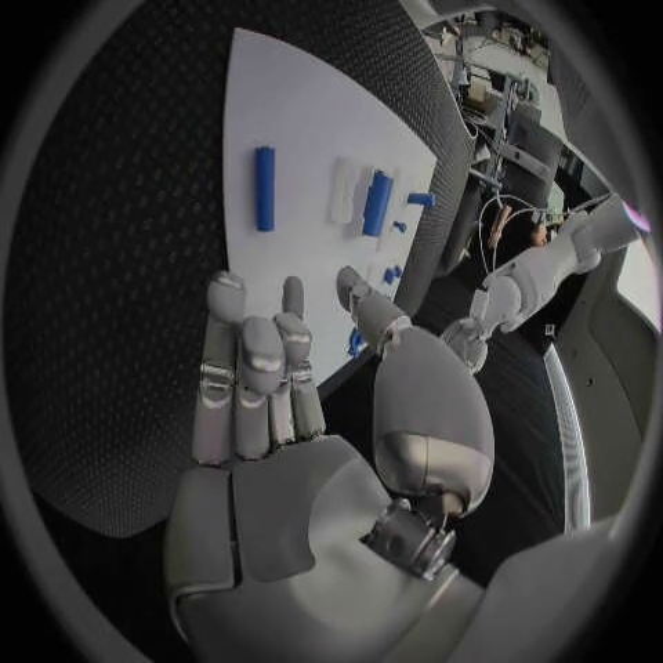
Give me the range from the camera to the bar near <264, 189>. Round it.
The scene depth at the bar near <264, 189> is 0.11 m.
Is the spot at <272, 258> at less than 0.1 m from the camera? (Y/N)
N
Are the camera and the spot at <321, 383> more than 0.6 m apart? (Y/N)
N
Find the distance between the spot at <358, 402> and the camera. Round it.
The scene depth at the spot at <358, 402> is 0.49 m.
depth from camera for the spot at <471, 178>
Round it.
Seen from the camera, the spot at <471, 178> lies at a depth of 0.88 m.
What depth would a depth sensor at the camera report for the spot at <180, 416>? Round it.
The camera sees the spot at <180, 416> at a depth of 0.17 m.
